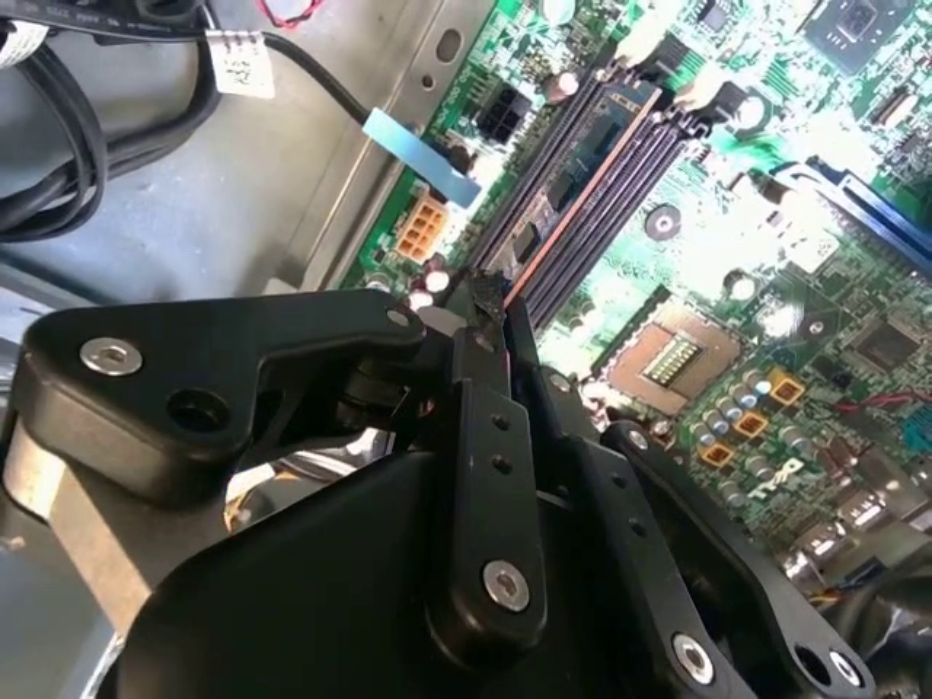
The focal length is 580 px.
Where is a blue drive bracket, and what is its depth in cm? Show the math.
Position in the image: (380, 127)
Endpoints: (368, 118), (474, 200)
Size in pixels = sqrt((474 - 368)^2 + (200 - 118)^2) = 134 px
True size: about 3.6 cm
Depth = focal length * true size / size in pixels = 580 * 3.6 / 134 = 15.6 cm
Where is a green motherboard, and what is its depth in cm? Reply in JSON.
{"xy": [746, 316], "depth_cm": 20.7}
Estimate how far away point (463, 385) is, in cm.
10.2
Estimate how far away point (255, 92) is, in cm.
14.0
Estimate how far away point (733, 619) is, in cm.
8.8
